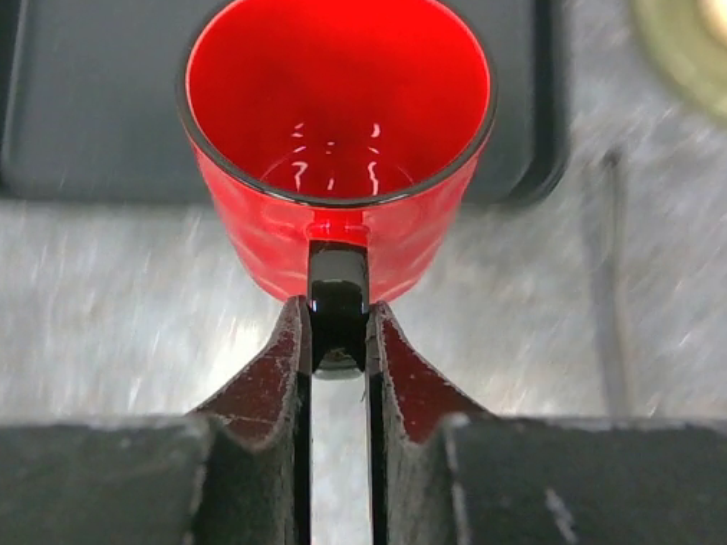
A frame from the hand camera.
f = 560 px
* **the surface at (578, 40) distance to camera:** 31.4 cm
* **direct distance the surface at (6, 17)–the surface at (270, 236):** 30.9 cm
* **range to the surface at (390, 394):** 8.8 cm
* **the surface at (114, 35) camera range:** 33.7 cm
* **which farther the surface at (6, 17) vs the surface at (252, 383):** the surface at (6, 17)
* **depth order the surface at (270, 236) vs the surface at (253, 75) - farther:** the surface at (253, 75)
